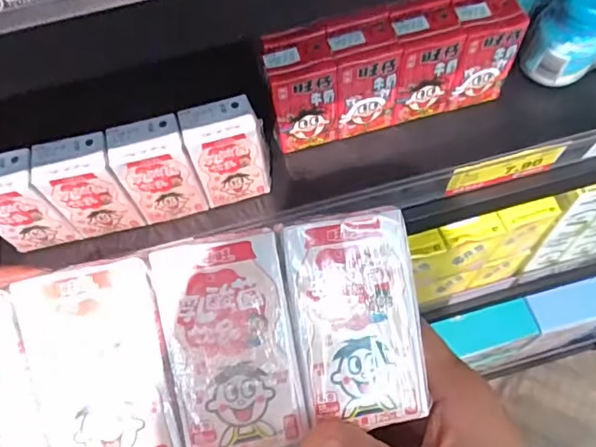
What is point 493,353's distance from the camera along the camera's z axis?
1.082 metres

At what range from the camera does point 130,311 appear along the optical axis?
8.07 inches

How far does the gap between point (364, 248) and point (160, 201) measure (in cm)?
23.0

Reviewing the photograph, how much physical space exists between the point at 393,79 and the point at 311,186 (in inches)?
4.07

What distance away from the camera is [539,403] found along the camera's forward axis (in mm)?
1295

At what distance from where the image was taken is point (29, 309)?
0.199 metres

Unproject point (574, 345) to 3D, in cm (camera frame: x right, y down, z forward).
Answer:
(61.6, 27.2, 118.9)

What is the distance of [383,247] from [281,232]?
0.041 metres

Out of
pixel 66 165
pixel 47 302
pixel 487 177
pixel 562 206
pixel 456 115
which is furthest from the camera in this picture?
pixel 562 206

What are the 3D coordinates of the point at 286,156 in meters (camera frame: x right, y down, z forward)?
(-0.009, -0.057, 0.447)

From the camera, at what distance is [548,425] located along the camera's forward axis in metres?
1.272

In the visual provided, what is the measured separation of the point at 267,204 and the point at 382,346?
0.764ft

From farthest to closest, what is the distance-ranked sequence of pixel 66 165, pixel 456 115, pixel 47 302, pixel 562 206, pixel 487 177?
pixel 562 206
pixel 456 115
pixel 487 177
pixel 66 165
pixel 47 302

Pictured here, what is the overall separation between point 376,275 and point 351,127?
0.811 feet

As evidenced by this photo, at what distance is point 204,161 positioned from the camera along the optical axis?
37.4cm

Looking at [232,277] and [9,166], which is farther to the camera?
[9,166]

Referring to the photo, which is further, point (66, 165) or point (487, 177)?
point (487, 177)

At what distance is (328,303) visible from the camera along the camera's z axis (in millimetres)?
212

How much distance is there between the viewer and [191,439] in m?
0.206

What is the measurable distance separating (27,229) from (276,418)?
0.271 meters

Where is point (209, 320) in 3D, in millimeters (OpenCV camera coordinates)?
(-34, 37, 206)

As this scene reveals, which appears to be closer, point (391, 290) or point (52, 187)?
point (391, 290)

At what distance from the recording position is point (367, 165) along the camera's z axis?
1.439 feet
